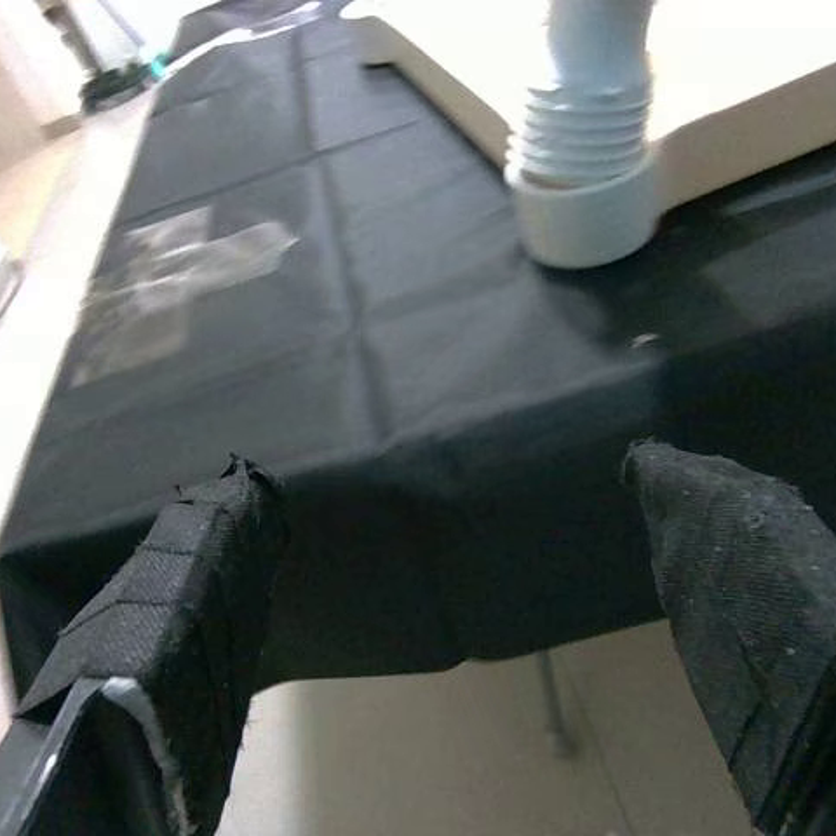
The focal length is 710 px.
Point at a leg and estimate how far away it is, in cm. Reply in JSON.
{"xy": [587, 148], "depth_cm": 25.4}
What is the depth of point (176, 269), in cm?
39.4
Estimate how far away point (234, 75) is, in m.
0.631
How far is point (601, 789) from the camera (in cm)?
81.3
